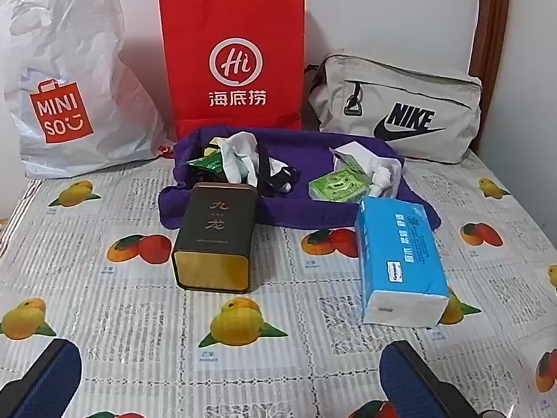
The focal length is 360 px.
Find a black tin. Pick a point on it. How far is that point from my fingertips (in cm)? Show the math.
Where the fingertips would meet: at (229, 334), depth ≈ 13.1 cm
Black tin: at (215, 245), depth ≈ 36.1 cm
Forward = object depth - fingertip depth = 36.1 - 13.1 = 23.0 cm
Right of the fingertips ≈ -1.5 cm
Down from the fingertips ≈ -3.0 cm
Straight-line distance = sqrt(forward^2 + right^2 + down^2) = sqrt(23.0^2 + (-1.5)^2 + (-3.0)^2) = 23.2 cm
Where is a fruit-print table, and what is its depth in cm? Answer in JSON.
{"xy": [178, 361], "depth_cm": 32.9}
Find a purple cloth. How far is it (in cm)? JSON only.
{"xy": [300, 189], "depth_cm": 52.6}
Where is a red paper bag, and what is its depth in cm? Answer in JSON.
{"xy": [234, 61], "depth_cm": 53.0}
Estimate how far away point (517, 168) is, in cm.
62.6
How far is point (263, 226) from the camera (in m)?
0.472
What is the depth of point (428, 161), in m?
0.606
